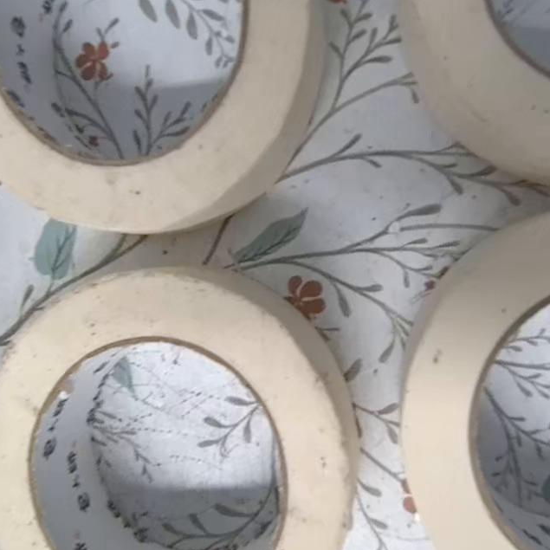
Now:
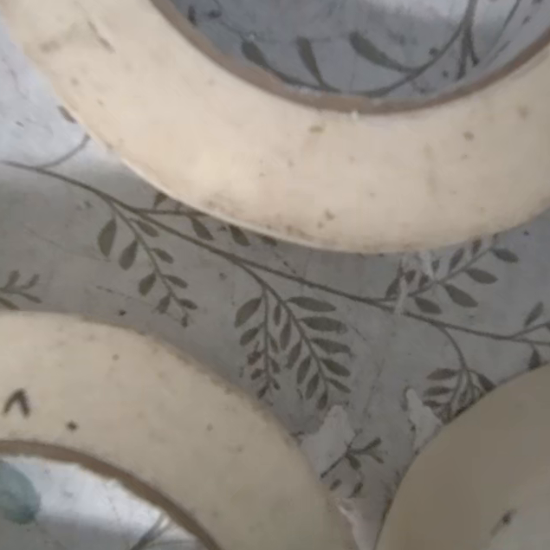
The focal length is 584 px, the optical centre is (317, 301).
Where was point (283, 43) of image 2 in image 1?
[183, 520]
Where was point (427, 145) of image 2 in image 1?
out of view
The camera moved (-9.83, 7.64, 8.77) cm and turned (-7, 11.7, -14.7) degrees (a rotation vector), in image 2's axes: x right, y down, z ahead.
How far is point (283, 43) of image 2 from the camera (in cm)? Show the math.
Same point in image 1: (183, 520)
Lens distortion: small, but non-square pixels can throw off triangulation
Estimated depth ≈ 11.6 cm
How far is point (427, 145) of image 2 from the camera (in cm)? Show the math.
Same point in image 1: out of view, so can't triangulate
Estimated depth ≈ 8.5 cm
